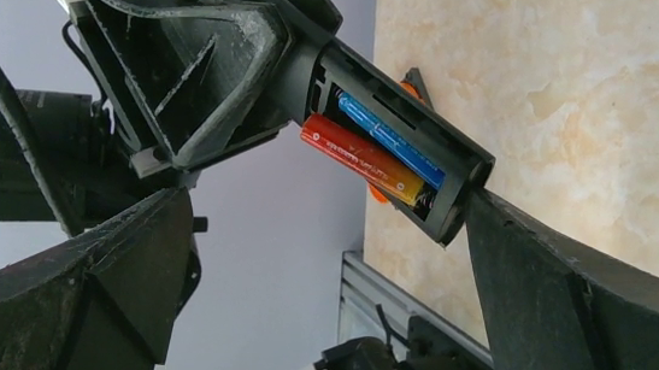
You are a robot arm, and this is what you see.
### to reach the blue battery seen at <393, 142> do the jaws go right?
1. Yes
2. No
1.

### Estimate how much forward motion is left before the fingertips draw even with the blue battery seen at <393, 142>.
1.3 cm.

